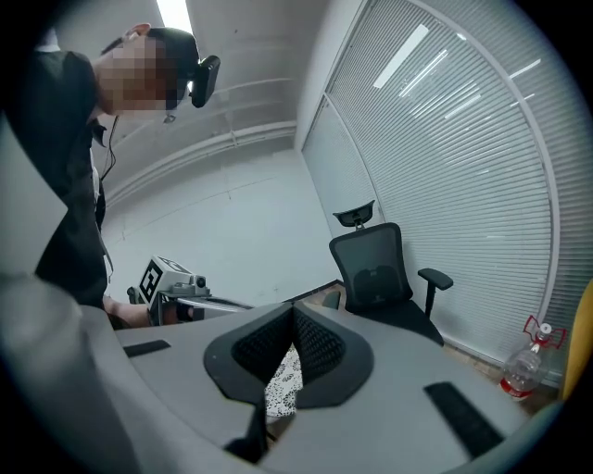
- the point at (241,126) observed depth: 1.97 m
- depth margin the point at (287,180) over the point at (342,184): 0.81 m
- the point at (380,192) depth from viewpoint: 1.04 m
